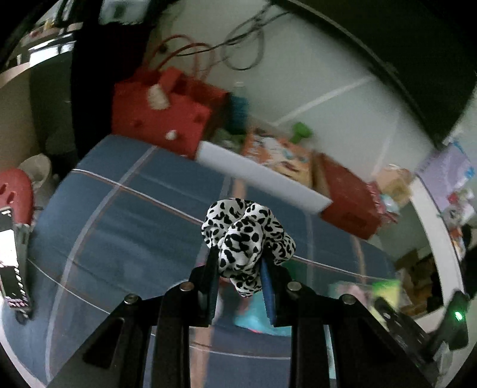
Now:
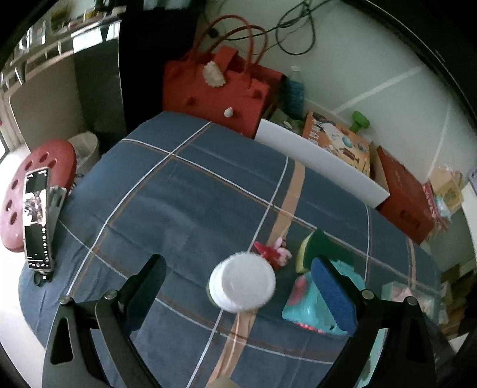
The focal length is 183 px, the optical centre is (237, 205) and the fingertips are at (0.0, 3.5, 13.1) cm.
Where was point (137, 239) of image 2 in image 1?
[101, 273]
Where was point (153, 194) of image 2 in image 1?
[108, 228]
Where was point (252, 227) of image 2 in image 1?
[199, 252]
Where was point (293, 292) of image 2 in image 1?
[240, 303]
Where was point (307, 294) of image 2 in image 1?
[253, 304]
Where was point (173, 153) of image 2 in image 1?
[121, 184]
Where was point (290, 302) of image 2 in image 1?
[240, 312]
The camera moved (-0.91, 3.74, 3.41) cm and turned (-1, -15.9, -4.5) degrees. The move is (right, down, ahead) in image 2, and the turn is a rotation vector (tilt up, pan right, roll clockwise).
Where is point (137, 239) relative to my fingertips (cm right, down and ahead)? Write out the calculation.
In image 1: (101, 273)
Lens distortion: too large to triangulate
Estimated depth ≈ 22.9 cm
Right of the camera ≈ -14.2 cm
Down from the camera ≈ 4.8 cm
From the fingertips = (right, down, depth) − fingertips = (-14.2, 4.8, 22.9) − (0.0, 3.5, 13.1) = (-14.2, 1.3, 9.8) cm
Would the fingertips close on that exact spot? no
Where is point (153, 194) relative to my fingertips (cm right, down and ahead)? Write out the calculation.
In image 1: (108, 228)
Lens distortion: too large to triangulate
Estimated depth ≈ 26.8 cm
Right of the camera ≈ -13.3 cm
Down from the camera ≈ -1.8 cm
From the fingertips = (right, down, depth) − fingertips = (-13.3, -1.8, 26.8) − (0.0, 3.5, 13.1) = (-13.3, -5.3, 13.7) cm
Would the fingertips close on that exact spot? no
